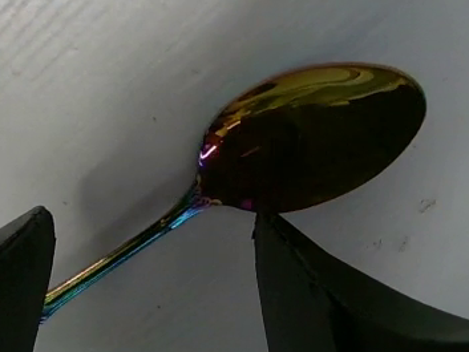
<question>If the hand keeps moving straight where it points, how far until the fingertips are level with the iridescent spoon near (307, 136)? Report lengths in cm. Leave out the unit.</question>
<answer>1.3</answer>
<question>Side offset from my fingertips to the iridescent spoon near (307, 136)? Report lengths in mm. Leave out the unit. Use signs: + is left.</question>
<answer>-41</answer>
